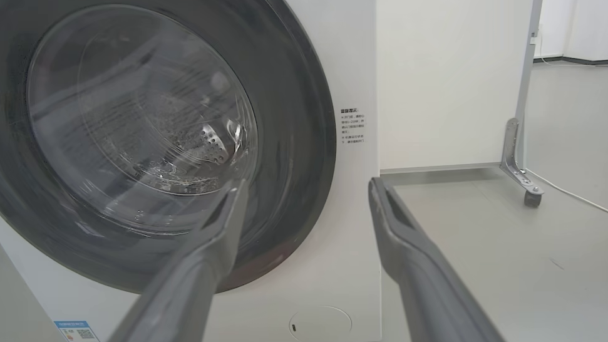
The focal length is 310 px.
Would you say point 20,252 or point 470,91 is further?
point 470,91

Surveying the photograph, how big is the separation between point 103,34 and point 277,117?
231 millimetres

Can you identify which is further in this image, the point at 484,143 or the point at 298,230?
the point at 484,143

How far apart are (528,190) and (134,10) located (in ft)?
3.608

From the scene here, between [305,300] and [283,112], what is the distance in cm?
34.2

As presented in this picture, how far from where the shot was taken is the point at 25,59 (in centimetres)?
37.7

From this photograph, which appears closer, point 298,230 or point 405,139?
point 298,230

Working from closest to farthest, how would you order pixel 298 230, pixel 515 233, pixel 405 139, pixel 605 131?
pixel 298 230 < pixel 515 233 < pixel 405 139 < pixel 605 131

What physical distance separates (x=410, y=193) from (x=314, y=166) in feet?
2.639

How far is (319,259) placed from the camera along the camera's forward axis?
0.503 m

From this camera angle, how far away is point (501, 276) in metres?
0.708

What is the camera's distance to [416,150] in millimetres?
1048

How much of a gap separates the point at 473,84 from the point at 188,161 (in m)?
0.889

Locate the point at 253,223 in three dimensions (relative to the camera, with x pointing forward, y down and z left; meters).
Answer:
(0.453, 0.078, 0.073)

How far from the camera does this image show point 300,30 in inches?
13.61

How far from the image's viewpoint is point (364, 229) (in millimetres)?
482

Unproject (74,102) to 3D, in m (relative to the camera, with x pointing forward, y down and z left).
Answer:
(0.430, -0.093, 0.312)

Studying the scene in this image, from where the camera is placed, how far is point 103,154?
47.0 cm

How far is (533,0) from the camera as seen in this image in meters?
0.838

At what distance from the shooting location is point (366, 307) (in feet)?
1.820

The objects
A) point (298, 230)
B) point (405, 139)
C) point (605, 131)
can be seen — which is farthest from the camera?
point (605, 131)

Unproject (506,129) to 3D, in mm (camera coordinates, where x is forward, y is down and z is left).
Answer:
(1009, -142, -690)
